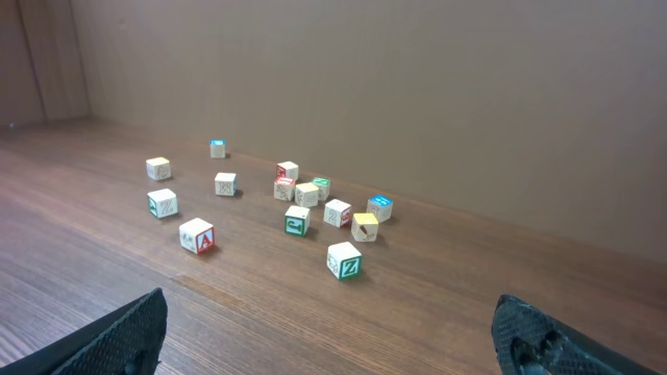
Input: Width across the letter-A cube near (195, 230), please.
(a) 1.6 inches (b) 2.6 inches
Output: a
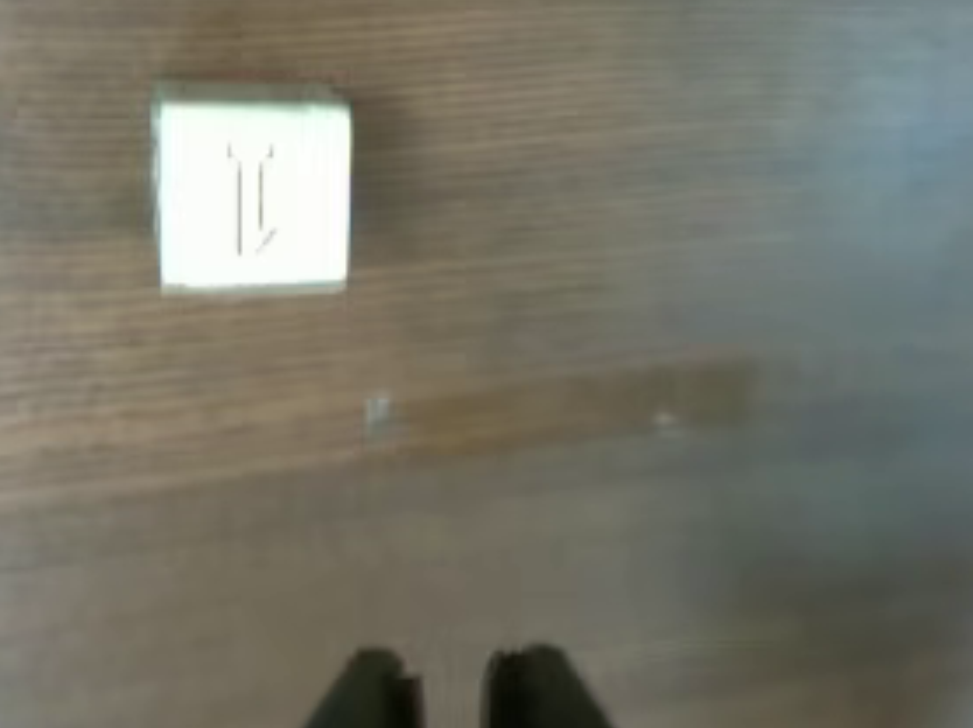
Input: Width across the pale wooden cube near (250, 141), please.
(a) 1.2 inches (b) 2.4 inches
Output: a
